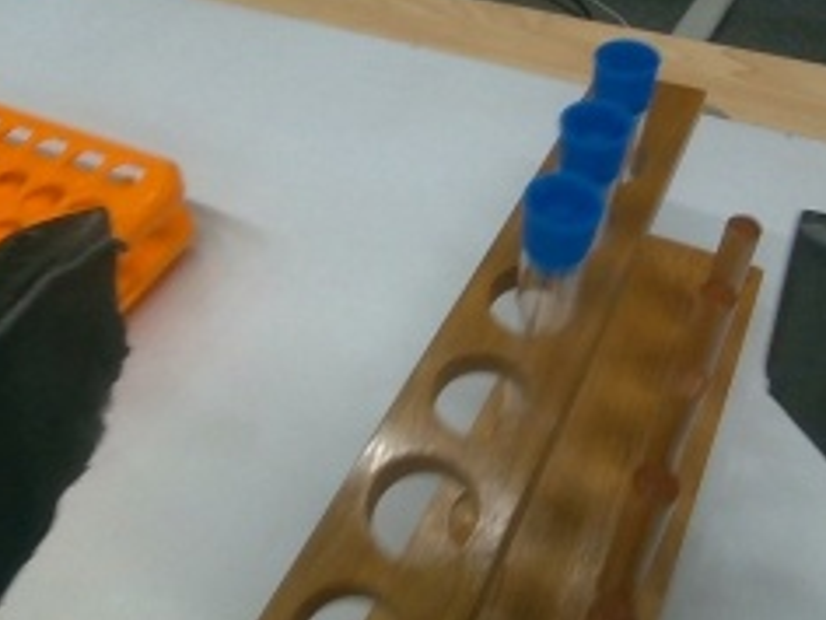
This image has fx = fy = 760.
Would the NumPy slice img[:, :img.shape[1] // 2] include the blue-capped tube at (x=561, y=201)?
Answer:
No
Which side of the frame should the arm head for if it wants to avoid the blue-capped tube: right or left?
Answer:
Left
